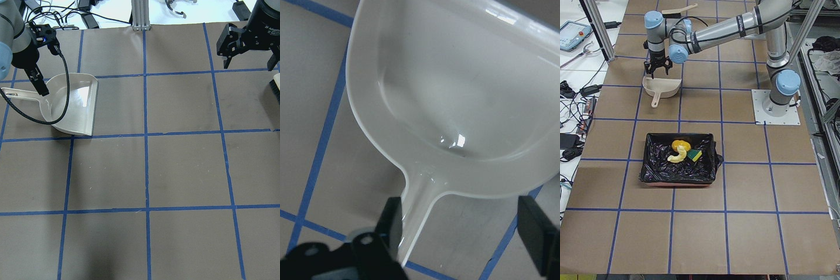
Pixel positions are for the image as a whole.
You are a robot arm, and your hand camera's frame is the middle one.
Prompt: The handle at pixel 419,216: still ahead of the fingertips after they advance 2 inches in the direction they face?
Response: Yes.

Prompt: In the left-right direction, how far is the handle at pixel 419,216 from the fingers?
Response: 33 millimeters left.

